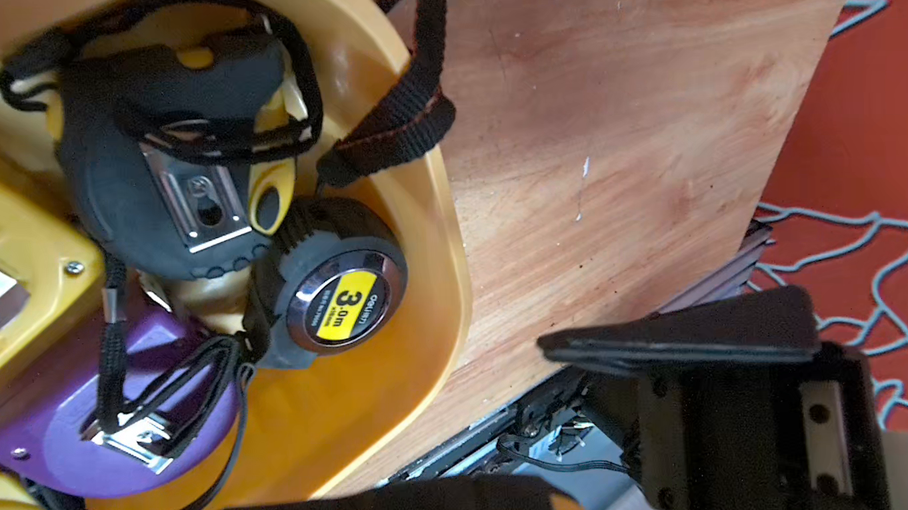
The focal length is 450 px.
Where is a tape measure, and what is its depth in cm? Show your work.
Pixel: (329, 281)
Opposite edges: (325, 198), (325, 354)
Size in pixels = 354 - 198 = 156 px
Actual size ~ 5.8 cm
Depth = focal length * actual size / size in pixels = 450 * 5.8 / 156 = 16.7 cm
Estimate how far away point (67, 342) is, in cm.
14.9
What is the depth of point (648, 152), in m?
0.315
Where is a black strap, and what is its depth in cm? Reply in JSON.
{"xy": [409, 120], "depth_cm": 12.2}
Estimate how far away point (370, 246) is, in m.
0.166
